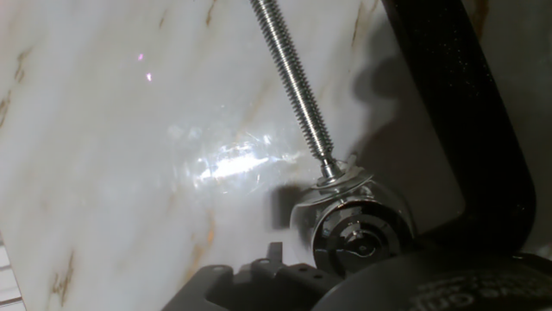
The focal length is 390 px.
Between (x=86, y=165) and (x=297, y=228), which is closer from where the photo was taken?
(x=297, y=228)

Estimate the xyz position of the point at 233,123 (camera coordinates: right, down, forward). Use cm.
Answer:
(-3.5, -2.5, 28.6)

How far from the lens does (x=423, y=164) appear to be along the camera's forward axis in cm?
28.6

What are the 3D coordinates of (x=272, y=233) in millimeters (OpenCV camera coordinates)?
(-6, 57, 291)

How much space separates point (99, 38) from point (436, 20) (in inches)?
9.38

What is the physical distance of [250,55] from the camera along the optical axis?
0.924 feet

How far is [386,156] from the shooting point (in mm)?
286

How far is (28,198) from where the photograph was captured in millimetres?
294

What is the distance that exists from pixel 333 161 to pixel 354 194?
60 mm

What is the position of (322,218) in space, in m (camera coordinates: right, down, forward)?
(0.022, 0.033, 0.212)

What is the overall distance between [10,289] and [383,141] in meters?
0.305

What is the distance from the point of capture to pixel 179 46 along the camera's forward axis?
0.283 meters

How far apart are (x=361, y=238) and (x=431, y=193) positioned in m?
0.105

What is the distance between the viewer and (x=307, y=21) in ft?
0.915

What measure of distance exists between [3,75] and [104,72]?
0.076m

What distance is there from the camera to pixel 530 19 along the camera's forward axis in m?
0.276

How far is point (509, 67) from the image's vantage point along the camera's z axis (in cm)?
27.9

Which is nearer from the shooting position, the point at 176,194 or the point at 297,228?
the point at 297,228

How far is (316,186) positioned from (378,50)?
0.350 ft

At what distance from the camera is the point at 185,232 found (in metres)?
0.292
